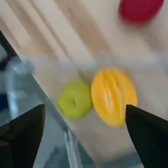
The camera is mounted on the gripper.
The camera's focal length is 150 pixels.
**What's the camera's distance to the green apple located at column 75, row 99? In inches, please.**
10.3 inches.

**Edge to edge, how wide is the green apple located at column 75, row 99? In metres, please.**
0.072 metres.

